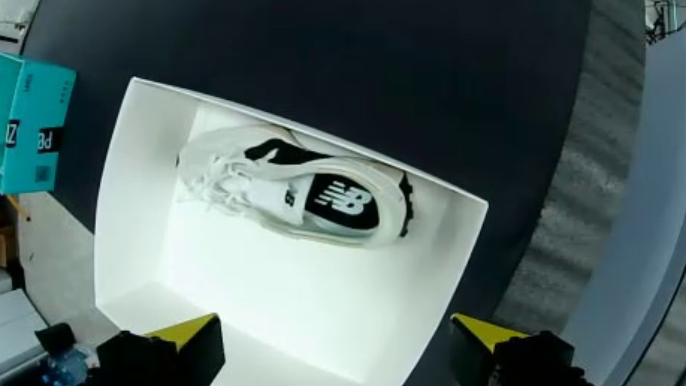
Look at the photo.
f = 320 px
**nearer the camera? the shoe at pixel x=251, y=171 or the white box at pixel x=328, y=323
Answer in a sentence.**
Comparing the shoe at pixel x=251, y=171 with the white box at pixel x=328, y=323, the nearer to the camera is the shoe.

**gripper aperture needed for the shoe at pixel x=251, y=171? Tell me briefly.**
The shoe at pixel x=251, y=171 measures 0.088 m across.

